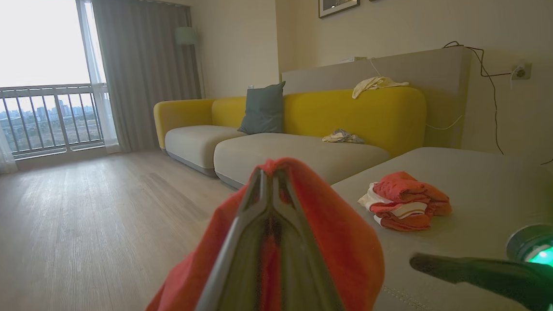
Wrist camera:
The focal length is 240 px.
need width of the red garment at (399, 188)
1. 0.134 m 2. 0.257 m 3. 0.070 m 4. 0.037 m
1.
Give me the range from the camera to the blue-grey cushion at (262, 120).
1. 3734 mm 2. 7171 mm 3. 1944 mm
3.
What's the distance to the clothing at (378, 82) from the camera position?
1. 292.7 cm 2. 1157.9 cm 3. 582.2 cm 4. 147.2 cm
4.
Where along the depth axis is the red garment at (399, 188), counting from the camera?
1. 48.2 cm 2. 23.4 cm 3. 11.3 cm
1.
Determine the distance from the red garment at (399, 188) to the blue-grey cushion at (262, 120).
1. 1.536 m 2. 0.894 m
1.
